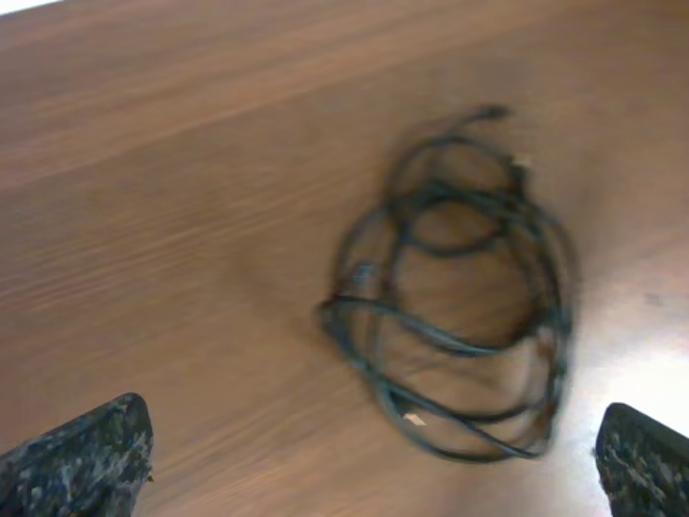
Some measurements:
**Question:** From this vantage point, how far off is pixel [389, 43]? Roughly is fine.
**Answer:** 44 cm.

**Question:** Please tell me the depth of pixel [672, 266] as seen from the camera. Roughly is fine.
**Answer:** 42 cm.

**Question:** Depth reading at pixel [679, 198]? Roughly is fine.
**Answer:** 43 cm.

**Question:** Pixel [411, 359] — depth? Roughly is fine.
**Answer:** 39 cm.

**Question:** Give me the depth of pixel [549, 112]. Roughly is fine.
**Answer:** 44 cm.

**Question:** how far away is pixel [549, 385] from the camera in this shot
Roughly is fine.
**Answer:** 39 cm.

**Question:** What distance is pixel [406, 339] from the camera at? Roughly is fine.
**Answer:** 39 cm.

